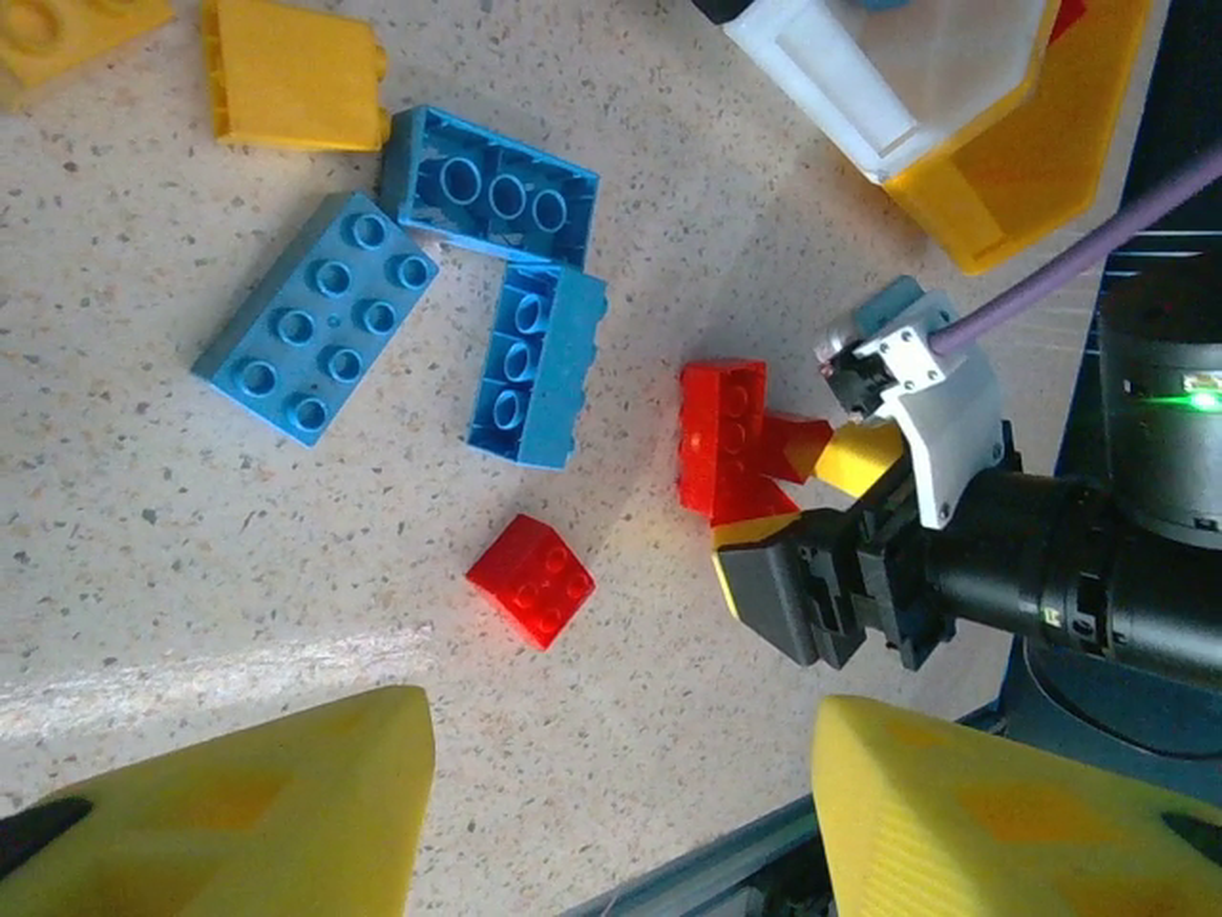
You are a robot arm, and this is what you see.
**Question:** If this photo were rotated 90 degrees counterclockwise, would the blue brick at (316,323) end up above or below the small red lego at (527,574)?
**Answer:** below

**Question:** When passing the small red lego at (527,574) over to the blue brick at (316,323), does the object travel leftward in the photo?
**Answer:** yes

